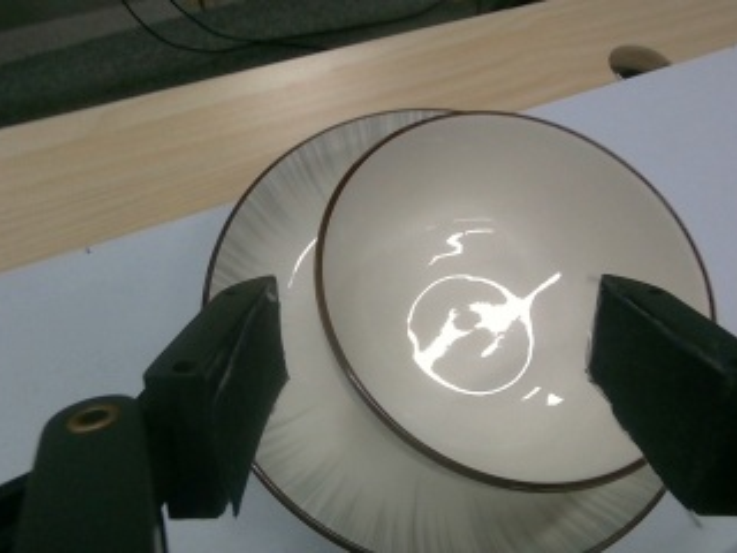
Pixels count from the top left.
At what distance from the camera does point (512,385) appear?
about 18.9 centimeters
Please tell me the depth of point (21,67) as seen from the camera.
about 108.7 centimeters
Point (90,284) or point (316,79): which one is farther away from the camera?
point (316,79)
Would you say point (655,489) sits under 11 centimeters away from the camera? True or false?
false
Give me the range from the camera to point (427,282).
about 20.7 centimeters
